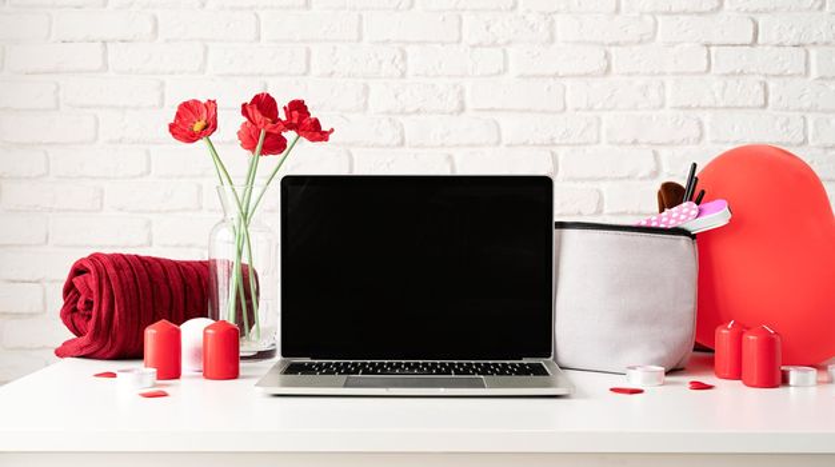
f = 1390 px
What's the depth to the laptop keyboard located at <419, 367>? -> 1.539 m.
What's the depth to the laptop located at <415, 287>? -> 1.576 m.
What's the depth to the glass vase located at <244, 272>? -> 1.657 m.
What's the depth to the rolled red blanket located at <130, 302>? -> 1.635 m.
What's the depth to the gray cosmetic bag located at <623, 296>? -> 1.554 m.
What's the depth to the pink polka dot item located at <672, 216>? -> 1.587 m.
